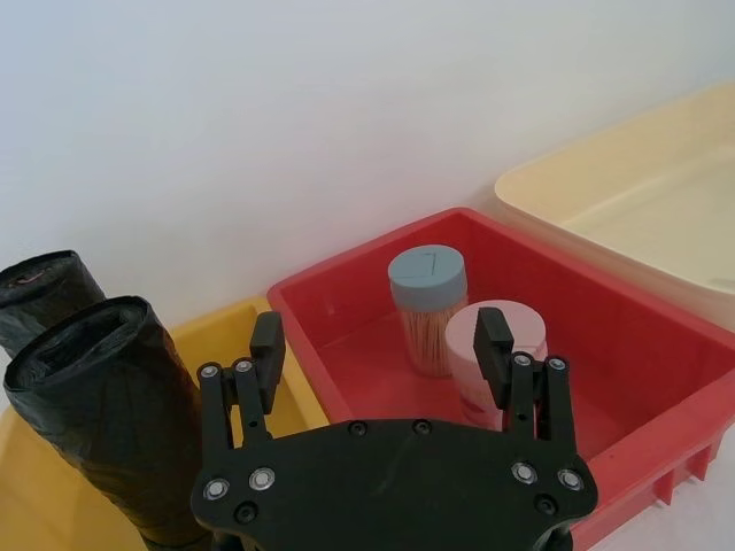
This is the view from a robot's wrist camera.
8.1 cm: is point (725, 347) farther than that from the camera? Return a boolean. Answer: true
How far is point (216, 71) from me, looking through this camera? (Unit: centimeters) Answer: 27.8
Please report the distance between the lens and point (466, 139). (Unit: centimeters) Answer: 38.2
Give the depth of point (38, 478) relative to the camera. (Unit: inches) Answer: 10.7
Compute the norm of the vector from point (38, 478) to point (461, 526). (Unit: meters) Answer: 0.292
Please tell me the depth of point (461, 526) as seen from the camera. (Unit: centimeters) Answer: 9.2
